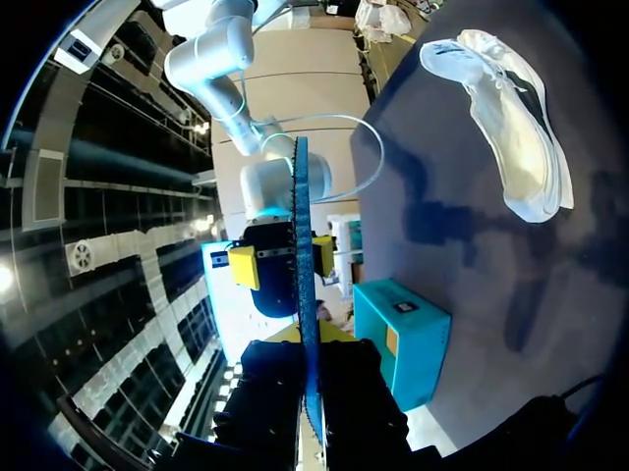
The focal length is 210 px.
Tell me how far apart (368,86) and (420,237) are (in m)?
2.393

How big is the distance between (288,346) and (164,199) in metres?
5.796

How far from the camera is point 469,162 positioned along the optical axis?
0.898 feet

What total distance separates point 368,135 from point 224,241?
124.1 cm

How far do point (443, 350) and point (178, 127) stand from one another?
6.819 metres

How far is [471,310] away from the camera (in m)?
0.301

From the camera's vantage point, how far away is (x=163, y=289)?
4.076 m

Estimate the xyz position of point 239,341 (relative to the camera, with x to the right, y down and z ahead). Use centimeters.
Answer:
(-59.3, 82.3, 146.3)

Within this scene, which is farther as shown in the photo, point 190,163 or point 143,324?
point 190,163

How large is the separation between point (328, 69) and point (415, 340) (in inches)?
106.06

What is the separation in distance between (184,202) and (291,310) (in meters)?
6.206

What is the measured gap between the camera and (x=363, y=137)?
77.2cm

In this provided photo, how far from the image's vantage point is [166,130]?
3.974 metres

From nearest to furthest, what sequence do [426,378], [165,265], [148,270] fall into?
[426,378] → [148,270] → [165,265]

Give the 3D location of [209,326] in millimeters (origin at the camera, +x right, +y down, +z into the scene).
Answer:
(-3361, 2814, 5784)

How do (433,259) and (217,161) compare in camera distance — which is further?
(217,161)

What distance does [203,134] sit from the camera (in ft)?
18.328

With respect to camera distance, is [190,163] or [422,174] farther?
[190,163]

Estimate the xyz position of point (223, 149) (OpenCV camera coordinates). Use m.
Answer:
(-0.963, -0.980, 1.948)

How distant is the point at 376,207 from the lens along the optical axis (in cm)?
76.6

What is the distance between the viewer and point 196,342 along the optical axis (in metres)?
4.923

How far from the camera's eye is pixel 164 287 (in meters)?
4.114

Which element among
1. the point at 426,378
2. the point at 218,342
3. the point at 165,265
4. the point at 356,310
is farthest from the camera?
the point at 218,342
